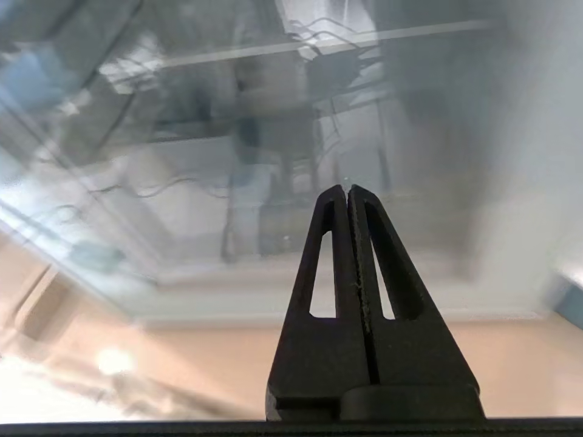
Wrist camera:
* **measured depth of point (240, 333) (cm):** 38
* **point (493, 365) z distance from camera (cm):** 32
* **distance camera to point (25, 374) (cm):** 41
